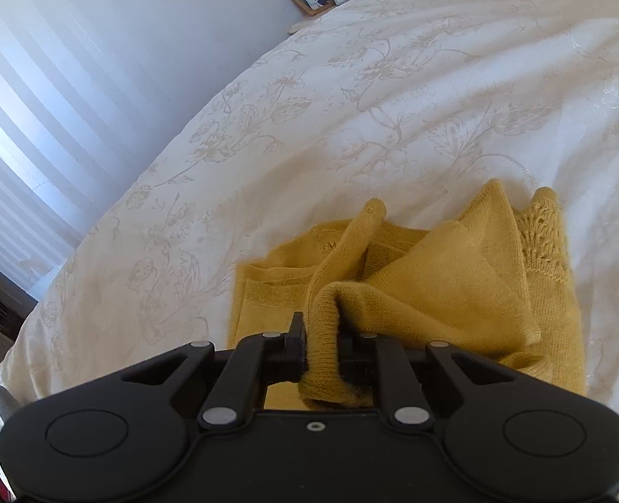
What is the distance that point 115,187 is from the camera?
3.611 feet

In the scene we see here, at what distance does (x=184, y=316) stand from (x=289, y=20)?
4.908 feet

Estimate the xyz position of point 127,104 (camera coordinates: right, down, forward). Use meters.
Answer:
(-0.699, -0.557, 1.010)

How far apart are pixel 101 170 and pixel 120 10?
2.105 ft

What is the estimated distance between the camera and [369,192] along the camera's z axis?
0.274m

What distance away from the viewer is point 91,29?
30.96 inches

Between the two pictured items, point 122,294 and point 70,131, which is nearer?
point 122,294

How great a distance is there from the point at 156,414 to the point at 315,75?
49.6 cm

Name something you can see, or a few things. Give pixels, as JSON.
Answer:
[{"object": "yellow knit garment", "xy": [445, 290]}]

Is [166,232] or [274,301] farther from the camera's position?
[166,232]

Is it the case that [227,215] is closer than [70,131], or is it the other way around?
[227,215]

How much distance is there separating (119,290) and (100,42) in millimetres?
1075

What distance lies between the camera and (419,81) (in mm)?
323

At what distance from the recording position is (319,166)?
32.0 cm

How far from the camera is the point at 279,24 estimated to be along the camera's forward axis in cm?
123.9

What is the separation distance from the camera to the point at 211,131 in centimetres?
50.6

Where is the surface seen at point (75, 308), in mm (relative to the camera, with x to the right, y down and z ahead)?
(-377, 94, 419)

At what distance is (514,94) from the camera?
24.5 cm
